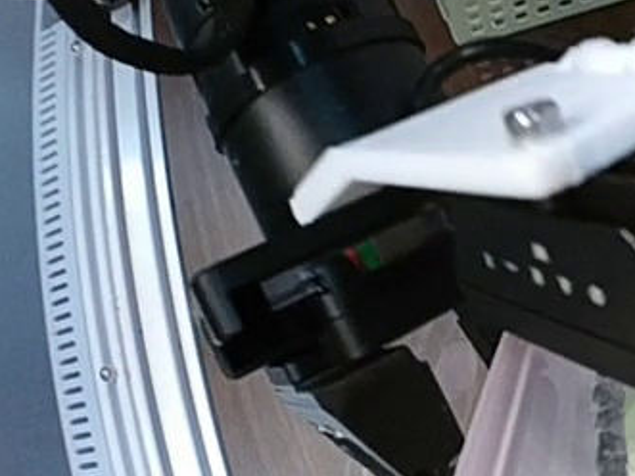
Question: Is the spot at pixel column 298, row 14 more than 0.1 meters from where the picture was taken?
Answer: yes

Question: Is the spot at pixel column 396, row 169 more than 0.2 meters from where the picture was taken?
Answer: no

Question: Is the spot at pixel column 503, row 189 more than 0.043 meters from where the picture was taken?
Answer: yes

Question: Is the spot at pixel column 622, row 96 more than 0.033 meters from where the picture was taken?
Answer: yes

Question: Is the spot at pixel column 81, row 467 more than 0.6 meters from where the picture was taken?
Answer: no

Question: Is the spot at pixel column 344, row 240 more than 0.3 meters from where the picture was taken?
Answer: no

